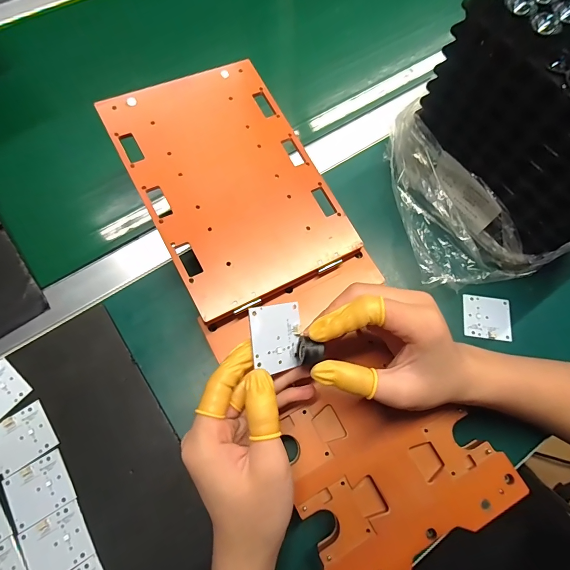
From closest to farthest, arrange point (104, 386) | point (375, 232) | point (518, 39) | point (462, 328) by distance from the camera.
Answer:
point (518, 39), point (104, 386), point (462, 328), point (375, 232)

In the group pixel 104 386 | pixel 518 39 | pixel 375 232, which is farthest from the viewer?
pixel 375 232

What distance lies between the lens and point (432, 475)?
0.256 m

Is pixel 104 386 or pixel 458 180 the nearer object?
pixel 104 386

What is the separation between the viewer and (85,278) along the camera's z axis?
0.346 meters

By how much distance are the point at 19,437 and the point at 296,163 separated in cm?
34.5

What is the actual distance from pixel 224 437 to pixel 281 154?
25.9cm

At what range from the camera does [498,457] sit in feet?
0.853

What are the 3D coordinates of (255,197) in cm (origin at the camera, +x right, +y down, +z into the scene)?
(-2.7, -8.0, 31.9)

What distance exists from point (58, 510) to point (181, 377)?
0.447ft

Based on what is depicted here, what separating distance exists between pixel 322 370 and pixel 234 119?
0.260 metres

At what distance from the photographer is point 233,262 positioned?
294 mm

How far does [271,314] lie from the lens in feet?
0.753

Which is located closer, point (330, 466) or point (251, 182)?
point (330, 466)

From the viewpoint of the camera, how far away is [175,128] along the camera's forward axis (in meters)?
0.327

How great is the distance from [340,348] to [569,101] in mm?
241

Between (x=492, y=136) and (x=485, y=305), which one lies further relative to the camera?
(x=485, y=305)

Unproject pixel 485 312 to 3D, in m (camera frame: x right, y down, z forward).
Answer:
(0.203, 0.028, 0.341)

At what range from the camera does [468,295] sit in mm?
347

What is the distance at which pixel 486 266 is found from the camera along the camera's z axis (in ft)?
1.151

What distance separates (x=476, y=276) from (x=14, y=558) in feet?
1.548

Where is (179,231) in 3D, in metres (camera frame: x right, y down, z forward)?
(-0.091, -0.046, 0.296)

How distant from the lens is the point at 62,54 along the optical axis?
608mm
